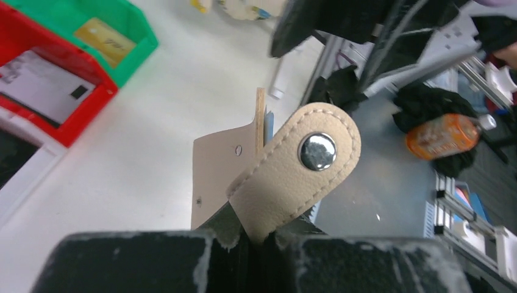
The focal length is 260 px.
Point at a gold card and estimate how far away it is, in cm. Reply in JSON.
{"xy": [96, 33], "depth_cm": 45.9}
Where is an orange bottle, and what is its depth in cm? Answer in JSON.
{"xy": [445, 137], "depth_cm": 68.4}
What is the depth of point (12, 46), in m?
0.391
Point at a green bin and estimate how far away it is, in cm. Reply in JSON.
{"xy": [61, 15], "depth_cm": 44.5}
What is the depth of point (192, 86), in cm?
51.9
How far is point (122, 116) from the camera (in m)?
0.443
